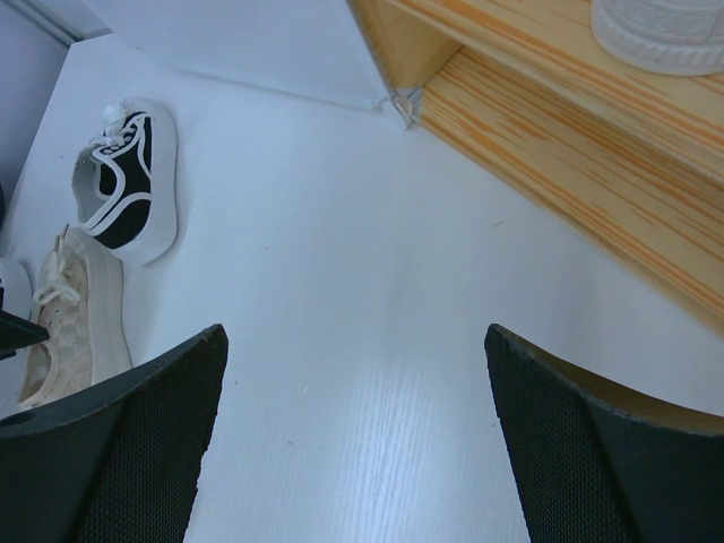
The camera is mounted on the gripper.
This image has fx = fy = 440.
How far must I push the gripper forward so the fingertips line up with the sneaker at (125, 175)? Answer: 31.6 centimetres
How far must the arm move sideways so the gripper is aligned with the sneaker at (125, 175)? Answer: left by 25.4 centimetres
